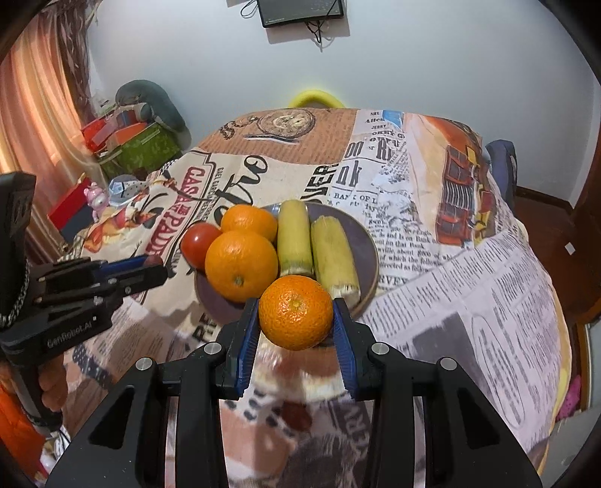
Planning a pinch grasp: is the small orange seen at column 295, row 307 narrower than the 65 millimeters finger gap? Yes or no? yes
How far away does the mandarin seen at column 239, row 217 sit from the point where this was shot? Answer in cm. About 23.3 centimeters from the camera.
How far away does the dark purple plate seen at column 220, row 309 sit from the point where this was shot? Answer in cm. About 20.9 centimeters.
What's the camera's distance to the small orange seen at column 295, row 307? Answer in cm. Depth: 9.8 centimeters.
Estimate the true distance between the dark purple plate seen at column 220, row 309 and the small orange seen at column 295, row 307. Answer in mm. 135 millimeters or so.
